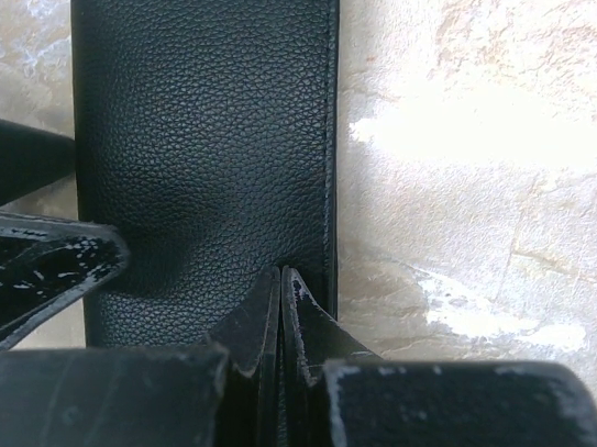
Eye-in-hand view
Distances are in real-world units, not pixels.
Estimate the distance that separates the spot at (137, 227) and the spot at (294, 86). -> 3.1 in
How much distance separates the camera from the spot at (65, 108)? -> 7.5 in
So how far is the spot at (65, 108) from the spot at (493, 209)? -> 7.3 in
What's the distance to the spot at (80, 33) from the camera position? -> 6.4 in
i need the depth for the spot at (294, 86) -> 5.9 in
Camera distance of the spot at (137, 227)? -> 6.5 in
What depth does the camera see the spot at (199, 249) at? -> 6.3 in
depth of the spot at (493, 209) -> 6.2 in
